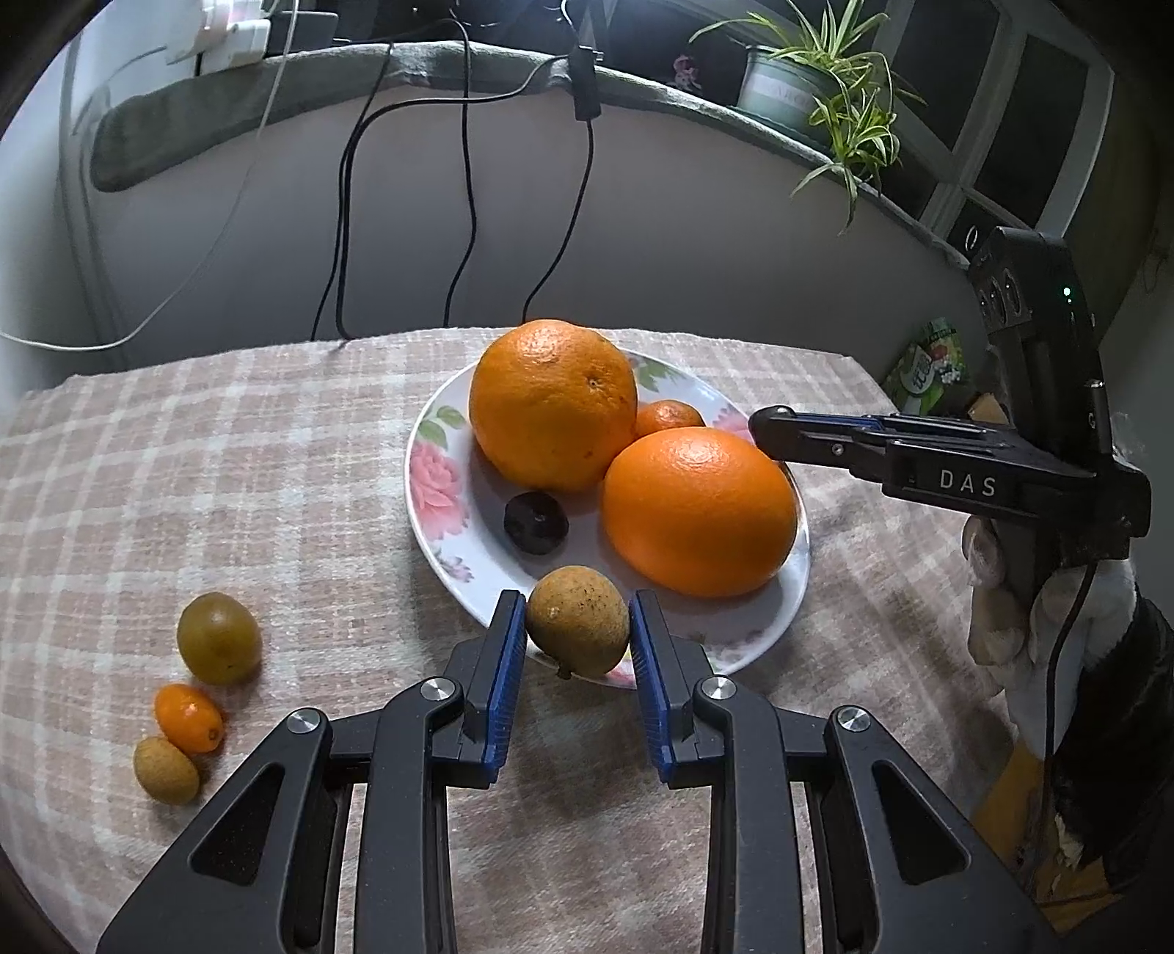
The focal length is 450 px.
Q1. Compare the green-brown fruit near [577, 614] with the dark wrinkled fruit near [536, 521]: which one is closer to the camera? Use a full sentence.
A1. The green-brown fruit near [577, 614] and the dark wrinkled fruit near [536, 521] differ in depth, and the closer of them is the green-brown fruit.

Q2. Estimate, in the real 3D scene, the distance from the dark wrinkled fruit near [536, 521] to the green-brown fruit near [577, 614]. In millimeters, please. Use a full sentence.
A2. The distance from the dark wrinkled fruit near [536, 521] to the green-brown fruit near [577, 614] is 66 millimeters.

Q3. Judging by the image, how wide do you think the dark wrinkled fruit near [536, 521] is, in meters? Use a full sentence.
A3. A grasp on the dark wrinkled fruit near [536, 521] requires a jaw opening of about 0.024 meters.

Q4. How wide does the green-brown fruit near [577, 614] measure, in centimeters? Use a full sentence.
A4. The span of the green-brown fruit near [577, 614] from edge to edge is 2.4 centimeters.

